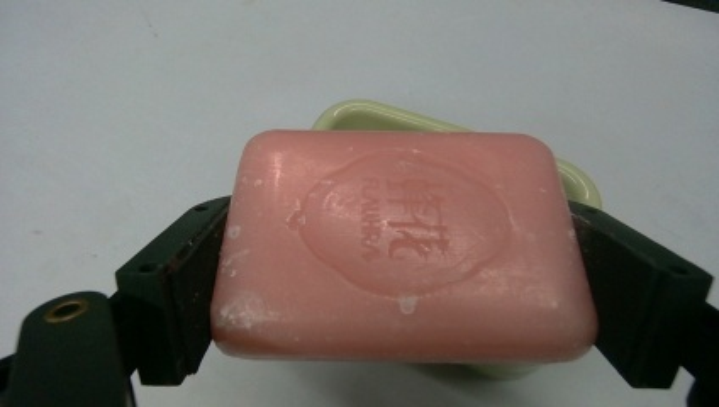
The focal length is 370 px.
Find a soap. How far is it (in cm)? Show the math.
Position in the image: (401, 258)
Endpoints: (224, 244), (578, 249)
Size in pixels = √((578 - 224)² + (249 - 244)²) = 354 px
Real size ≈ 7.2 cm
Distance = focal length × real size / size in pixels = 370 × 7.2 / 354 = 7.5 cm
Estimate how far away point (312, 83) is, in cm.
22.7
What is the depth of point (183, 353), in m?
0.069
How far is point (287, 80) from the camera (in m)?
0.229
